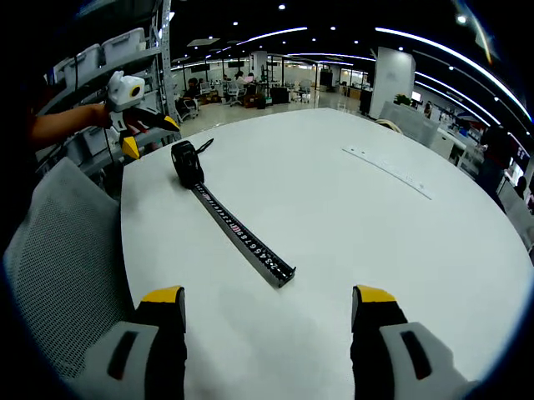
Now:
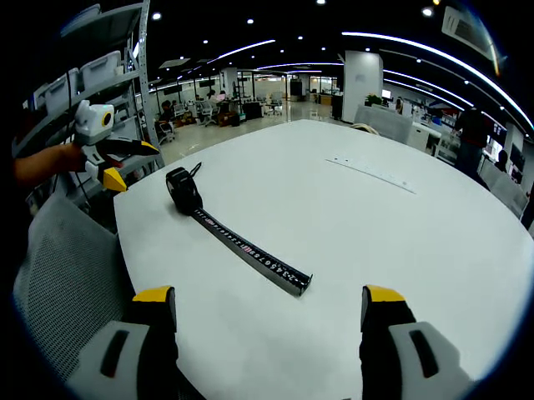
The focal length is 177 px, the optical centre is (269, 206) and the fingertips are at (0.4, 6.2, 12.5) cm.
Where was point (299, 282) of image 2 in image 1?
[281, 273]
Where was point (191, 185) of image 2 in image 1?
[193, 158]
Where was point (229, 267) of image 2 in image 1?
[215, 246]
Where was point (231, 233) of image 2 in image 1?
[224, 210]
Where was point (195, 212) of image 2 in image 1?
[195, 186]
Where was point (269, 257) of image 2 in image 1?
[256, 240]
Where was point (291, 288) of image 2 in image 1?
[271, 278]
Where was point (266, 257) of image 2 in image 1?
[253, 240]
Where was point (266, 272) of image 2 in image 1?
[249, 255]
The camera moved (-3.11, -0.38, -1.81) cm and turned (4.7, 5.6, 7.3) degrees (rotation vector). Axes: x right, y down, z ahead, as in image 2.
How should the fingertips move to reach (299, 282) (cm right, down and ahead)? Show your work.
In image 1: (281, 273)
Lens distortion: small
Corrected for the turn = (281, 273) rotated by (-4.7, -5.6, -7.3) degrees = (273, 289)
Disparity in x = 273 - 299 = -26 px
Pixels from centre = 273 - 269 = 4 px
Depth = (focal length * move right - pixels from centre * move ahead) / disparity = (177 * (-3.11) - 4 * (-1.81)) / (-26) = (-550.47 - (-7.24)) / (-26) = -543.23 / (-26) = 20.9 cm
Right of the camera ≈ 3.8 cm
Down from the camera ≈ 9.7 cm
From the fingertips = (right, down, depth) - fingertips = (3.8, 9.7, 20.9) - (0.4, 6.2, 12.5) = (3.4, 3.5, 8.4) cm
Is that point where the fingertips would close? no
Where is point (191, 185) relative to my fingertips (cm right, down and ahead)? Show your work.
In image 1: (193, 158)
Lens distortion: small
Corrected for the turn = (193, 158) rotated by (-4.7, -5.6, -7.3) degrees = (168, 183)
Disparity in x = 168 - 191 = -23 px
Pixels from centre = 168 - 269 = -101 px
Depth = (focal length * move right - pixels from centre * move ahead) / disparity = (177 * (-3.11) - (-101) * (-1.81)) / (-23) = (-550.47 - 182.81) / (-23) = -733.28 / (-23) = 31.9 cm
Right of the camera ≈ -15.3 cm
Down from the camera ≈ -4.1 cm
From the fingertips = (right, down, depth) - fingertips = (-15.3, -4.1, 31.9) - (0.4, 6.2, 12.5) = (-15.7, -10.3, 19.4) cm
Is that point where the fingertips would close? no
